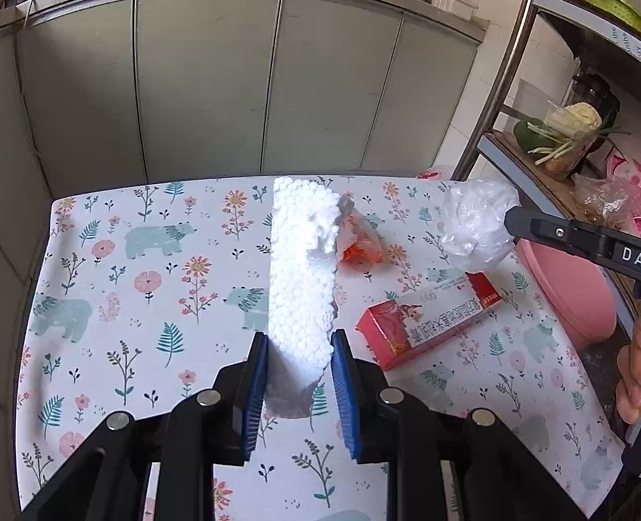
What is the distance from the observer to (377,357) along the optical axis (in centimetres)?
20.4

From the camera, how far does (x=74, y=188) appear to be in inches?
29.76

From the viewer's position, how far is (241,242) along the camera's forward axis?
25.1 centimetres

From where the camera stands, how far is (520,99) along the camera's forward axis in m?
0.475

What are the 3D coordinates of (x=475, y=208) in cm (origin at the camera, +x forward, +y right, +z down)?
(18.3, 10.3, -3.4)

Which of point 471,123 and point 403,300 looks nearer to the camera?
point 403,300

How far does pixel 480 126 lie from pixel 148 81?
85.6 centimetres

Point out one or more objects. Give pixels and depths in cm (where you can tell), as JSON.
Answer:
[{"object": "red-and-white carton", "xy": [427, 319], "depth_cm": 21.0}, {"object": "long white foam strip", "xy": [301, 275], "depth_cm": 12.1}, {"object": "orange-tinted wrapper", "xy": [360, 238]}, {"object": "flower-and-bear tablecloth", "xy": [131, 324], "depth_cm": 18.0}]

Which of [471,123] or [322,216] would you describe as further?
[471,123]

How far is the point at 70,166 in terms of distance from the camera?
2.275ft

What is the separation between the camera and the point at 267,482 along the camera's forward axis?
0.137m

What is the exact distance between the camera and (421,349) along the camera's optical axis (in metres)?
0.208

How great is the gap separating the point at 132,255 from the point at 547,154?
2.322 feet

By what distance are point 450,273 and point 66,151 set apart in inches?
40.90

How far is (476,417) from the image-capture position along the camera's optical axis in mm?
67

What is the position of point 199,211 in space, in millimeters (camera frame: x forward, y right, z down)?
(262, -111, -45)

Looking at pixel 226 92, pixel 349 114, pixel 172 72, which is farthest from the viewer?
pixel 349 114

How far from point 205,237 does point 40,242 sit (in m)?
0.882
